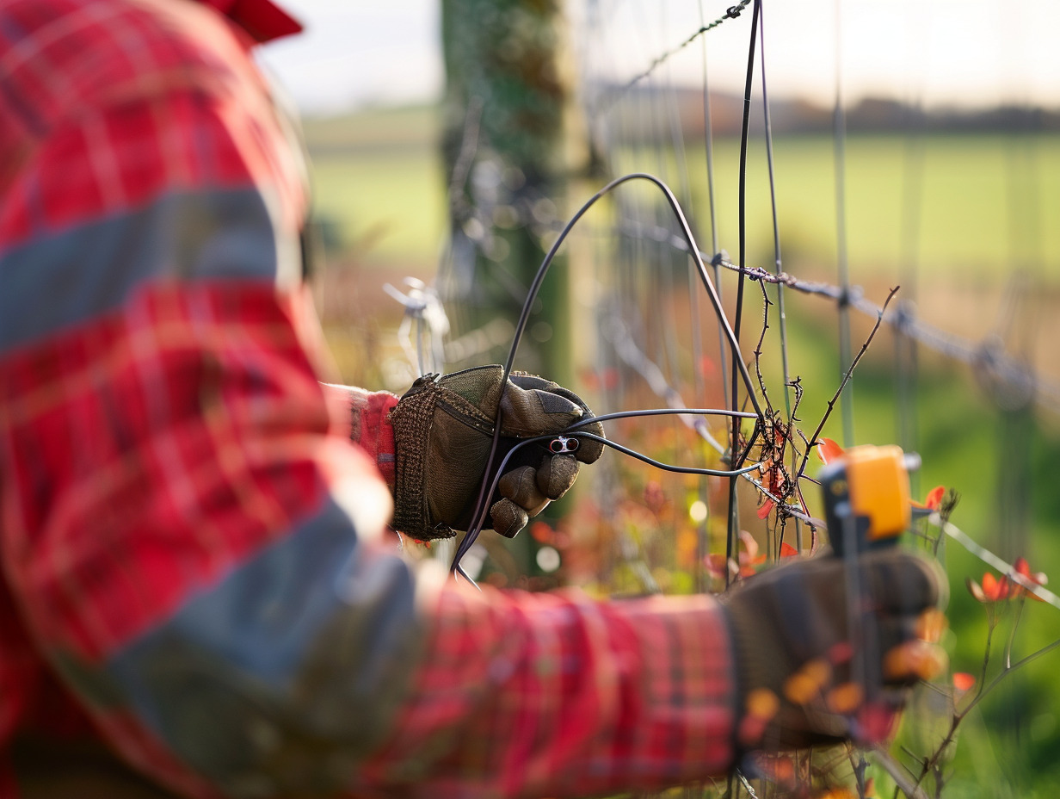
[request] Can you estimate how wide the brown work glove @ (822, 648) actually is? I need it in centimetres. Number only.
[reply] 10.8
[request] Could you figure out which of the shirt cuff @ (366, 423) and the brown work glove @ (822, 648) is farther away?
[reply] shirt cuff
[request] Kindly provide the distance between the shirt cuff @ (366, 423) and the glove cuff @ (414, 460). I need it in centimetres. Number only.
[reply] 4.5
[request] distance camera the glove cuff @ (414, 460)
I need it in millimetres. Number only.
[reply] 918
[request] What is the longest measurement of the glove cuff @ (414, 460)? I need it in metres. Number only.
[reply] 0.100
